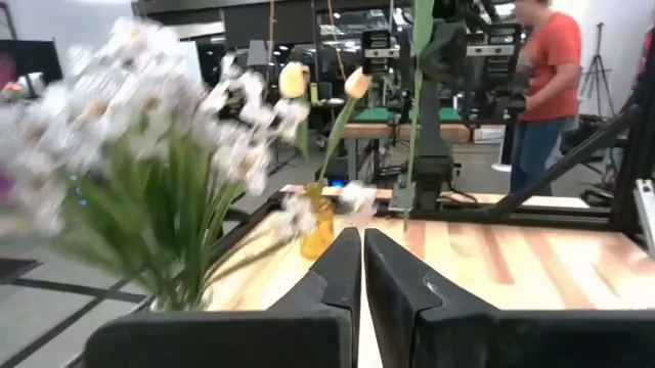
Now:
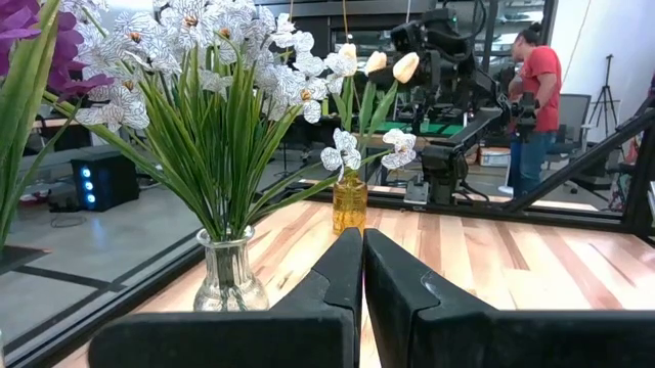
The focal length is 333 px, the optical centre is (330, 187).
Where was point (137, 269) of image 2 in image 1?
hidden
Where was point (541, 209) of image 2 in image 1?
[529, 209]
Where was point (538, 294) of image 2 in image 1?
hidden
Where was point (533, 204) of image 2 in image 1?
[521, 205]
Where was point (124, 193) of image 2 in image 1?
hidden
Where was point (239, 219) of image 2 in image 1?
[195, 286]
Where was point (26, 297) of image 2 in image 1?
[24, 310]
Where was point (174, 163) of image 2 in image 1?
[112, 244]
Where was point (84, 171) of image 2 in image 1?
hidden
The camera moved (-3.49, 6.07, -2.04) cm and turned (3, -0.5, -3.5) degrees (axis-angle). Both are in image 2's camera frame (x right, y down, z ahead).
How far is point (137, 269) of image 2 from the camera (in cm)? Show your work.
Same point in image 1: hidden, so can't triangulate
Depth ≈ 218.9 cm
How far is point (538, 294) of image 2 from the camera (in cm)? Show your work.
Same point in image 1: hidden, so can't triangulate
Depth ≈ 44.2 cm
